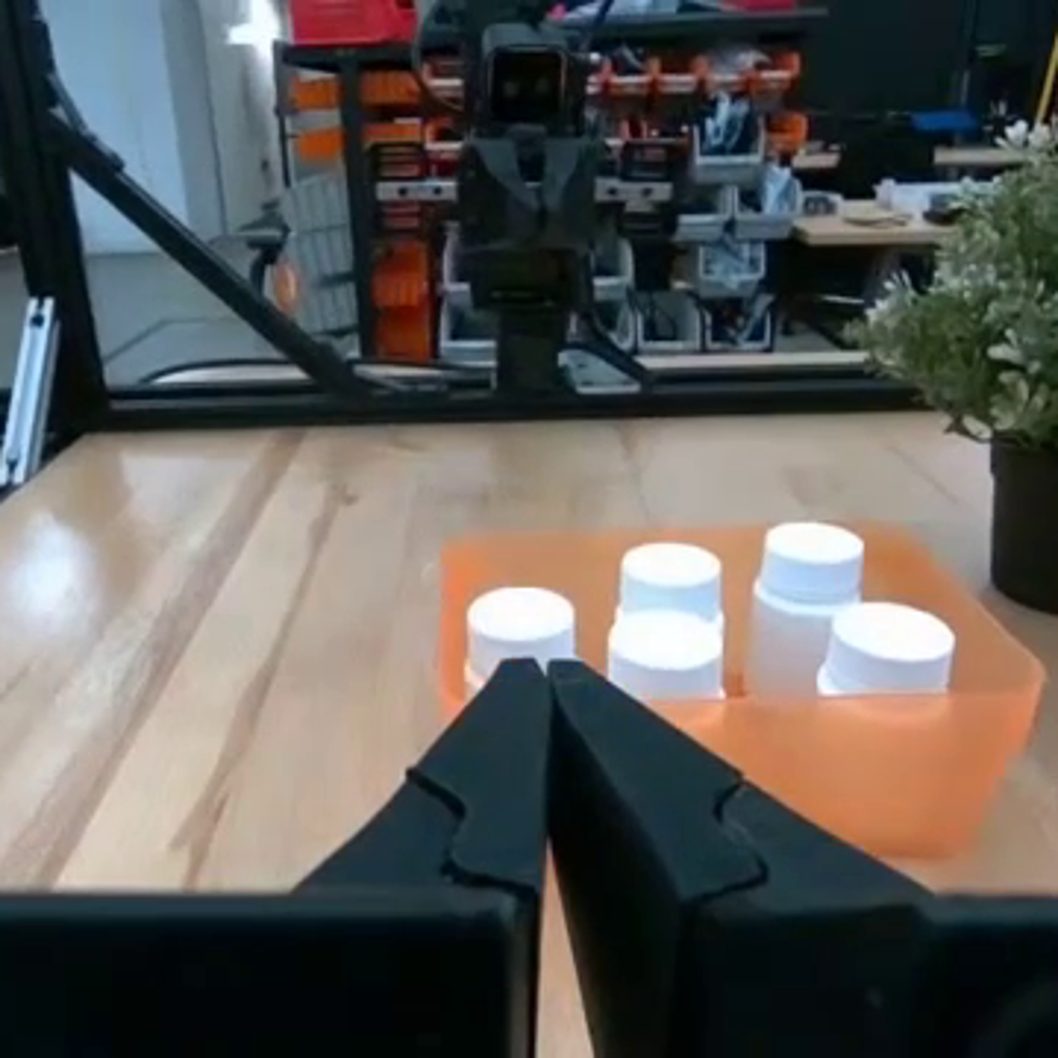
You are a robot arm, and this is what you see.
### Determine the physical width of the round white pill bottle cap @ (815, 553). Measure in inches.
1.3 inches.

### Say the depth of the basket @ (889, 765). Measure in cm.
27.7 centimeters.

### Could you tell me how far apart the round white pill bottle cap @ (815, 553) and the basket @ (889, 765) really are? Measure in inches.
3.3 inches.

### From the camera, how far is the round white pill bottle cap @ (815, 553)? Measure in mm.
333 millimeters.

